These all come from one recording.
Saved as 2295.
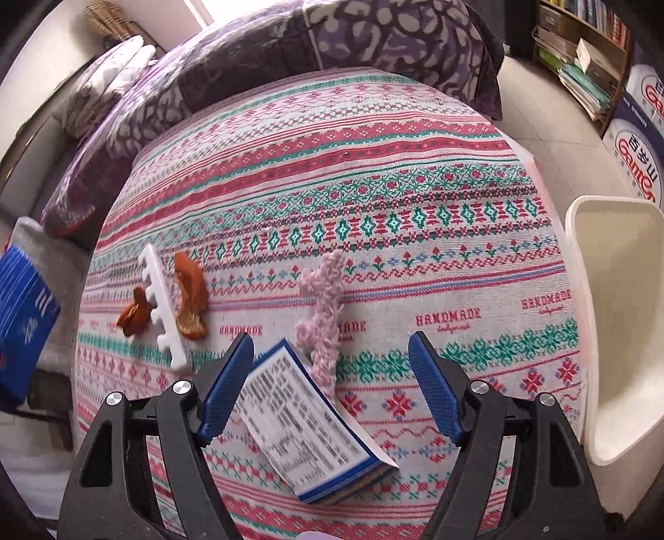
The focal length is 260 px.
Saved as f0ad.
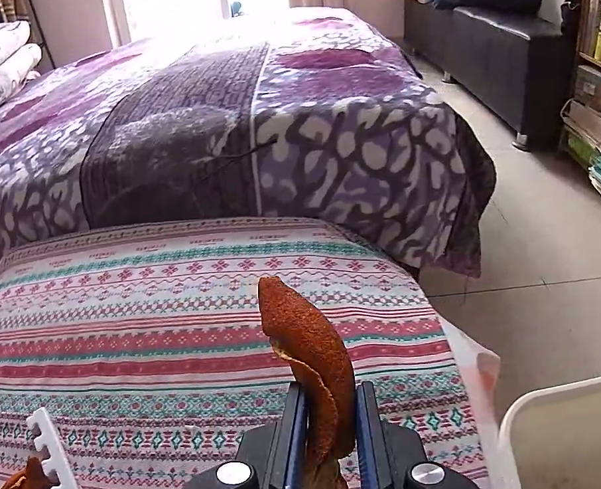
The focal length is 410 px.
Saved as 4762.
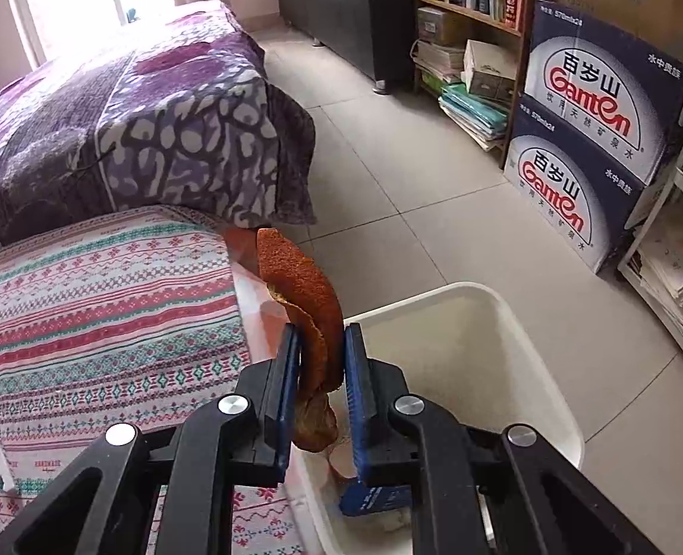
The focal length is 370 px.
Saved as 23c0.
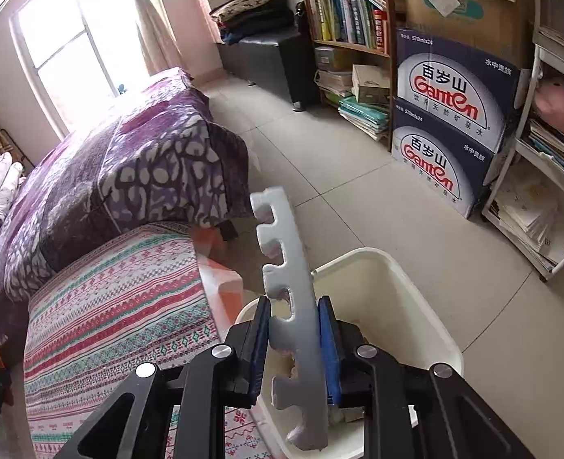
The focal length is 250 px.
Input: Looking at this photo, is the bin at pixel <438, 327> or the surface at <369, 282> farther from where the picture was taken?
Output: surface at <369, 282>
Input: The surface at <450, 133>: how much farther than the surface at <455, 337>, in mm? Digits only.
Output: 90
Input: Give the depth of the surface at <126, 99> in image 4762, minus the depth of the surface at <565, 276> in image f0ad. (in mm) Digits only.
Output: -208
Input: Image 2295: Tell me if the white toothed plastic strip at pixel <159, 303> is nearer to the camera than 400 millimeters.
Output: yes
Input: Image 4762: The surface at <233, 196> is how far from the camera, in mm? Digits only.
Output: 505
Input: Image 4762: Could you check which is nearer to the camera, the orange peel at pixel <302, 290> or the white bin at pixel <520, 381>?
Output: orange peel
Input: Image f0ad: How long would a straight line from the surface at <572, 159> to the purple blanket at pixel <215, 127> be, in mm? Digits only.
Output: 1106
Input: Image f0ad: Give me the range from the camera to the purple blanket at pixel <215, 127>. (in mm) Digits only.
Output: 523
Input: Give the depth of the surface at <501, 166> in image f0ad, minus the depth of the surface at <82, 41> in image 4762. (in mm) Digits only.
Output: -558
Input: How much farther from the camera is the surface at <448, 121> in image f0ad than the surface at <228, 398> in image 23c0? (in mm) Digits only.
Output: 455
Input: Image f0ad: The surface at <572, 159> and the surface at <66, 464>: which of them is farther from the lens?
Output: surface at <572, 159>
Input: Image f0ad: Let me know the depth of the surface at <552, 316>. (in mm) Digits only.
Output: 633
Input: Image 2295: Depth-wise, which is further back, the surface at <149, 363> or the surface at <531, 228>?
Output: surface at <149, 363>
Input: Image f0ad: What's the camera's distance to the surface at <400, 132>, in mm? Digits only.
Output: 499
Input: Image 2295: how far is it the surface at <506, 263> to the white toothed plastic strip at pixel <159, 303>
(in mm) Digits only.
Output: 268
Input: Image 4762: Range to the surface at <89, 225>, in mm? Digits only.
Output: 434
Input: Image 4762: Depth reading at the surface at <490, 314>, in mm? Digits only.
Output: 337
